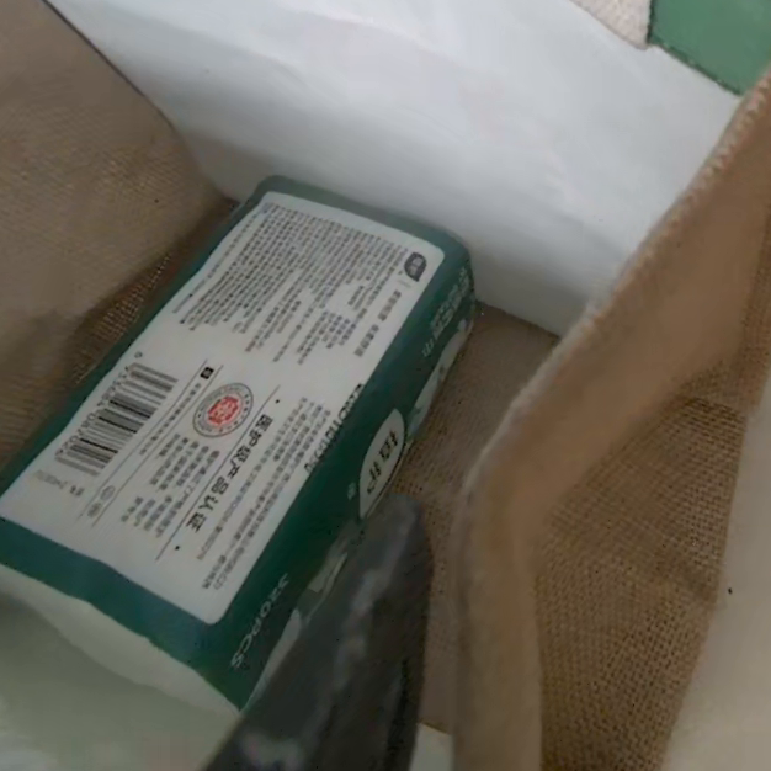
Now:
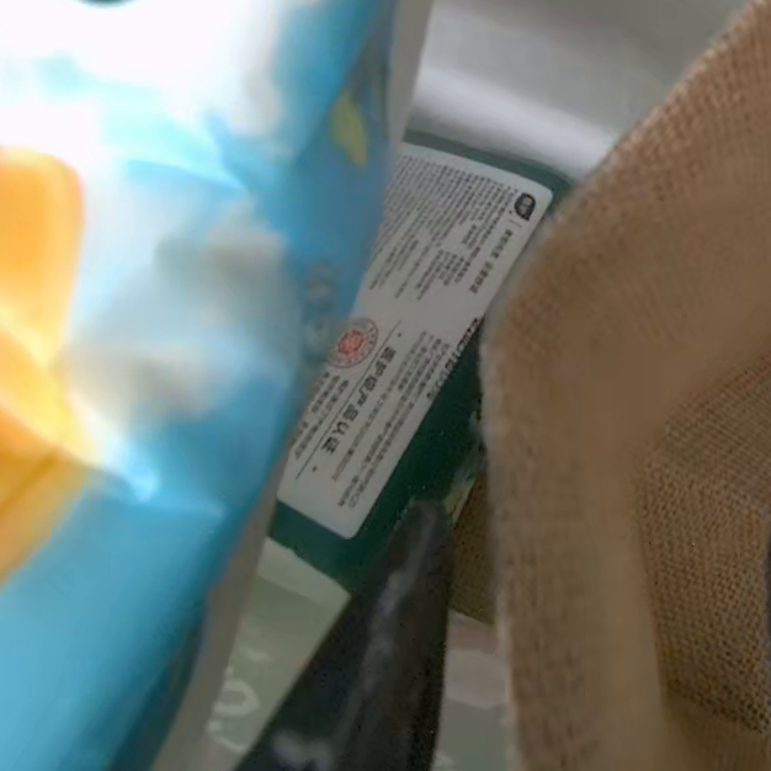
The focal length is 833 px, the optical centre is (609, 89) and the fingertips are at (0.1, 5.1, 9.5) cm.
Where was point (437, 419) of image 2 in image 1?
[314, 492]
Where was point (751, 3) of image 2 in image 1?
[710, 165]
